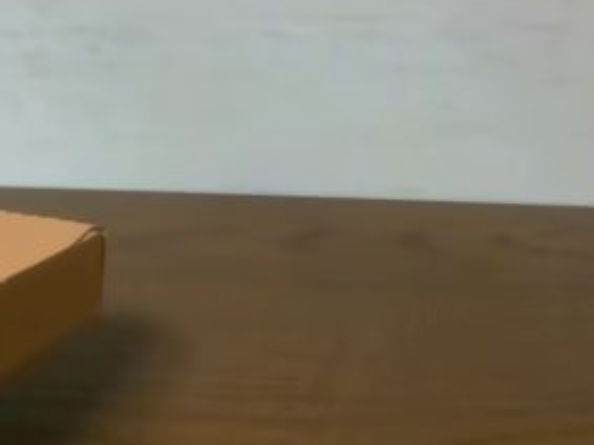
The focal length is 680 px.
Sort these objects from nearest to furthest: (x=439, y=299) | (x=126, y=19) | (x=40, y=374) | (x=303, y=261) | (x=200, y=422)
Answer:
(x=200, y=422)
(x=40, y=374)
(x=439, y=299)
(x=303, y=261)
(x=126, y=19)

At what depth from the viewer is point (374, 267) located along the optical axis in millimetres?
512

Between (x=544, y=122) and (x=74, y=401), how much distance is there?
44.3 centimetres

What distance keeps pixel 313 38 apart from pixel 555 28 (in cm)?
18.9

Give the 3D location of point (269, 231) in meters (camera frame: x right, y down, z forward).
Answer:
(-0.023, 0.009, 0.557)

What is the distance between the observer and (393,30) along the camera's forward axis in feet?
1.859

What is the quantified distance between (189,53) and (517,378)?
0.362 m

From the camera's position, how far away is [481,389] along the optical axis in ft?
1.271

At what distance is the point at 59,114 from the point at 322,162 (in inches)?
9.26

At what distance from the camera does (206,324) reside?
0.432 meters

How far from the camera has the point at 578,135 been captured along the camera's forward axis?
60.0 cm

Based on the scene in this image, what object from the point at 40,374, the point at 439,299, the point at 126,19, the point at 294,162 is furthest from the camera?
the point at 294,162

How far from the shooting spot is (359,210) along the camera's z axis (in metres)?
0.602

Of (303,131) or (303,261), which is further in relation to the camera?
(303,131)

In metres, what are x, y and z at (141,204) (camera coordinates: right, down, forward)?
(-0.137, -0.015, 0.595)

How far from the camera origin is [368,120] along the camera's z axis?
1.957ft

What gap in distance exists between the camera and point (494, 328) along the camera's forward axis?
44.4cm

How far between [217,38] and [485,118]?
0.234m

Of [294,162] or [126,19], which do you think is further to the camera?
[294,162]

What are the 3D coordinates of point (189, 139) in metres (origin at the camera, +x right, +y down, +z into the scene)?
(-0.095, -0.072, 0.605)

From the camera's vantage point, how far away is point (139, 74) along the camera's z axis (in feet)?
1.910

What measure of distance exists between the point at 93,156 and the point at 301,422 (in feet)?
1.180
